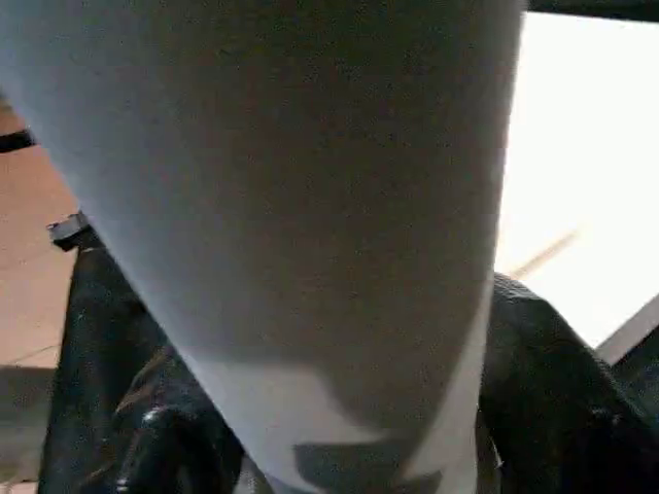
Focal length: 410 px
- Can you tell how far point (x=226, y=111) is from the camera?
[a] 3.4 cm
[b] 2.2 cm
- [a]
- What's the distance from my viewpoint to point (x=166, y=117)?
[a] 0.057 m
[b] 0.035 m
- [b]
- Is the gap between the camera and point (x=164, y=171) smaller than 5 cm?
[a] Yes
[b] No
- [a]
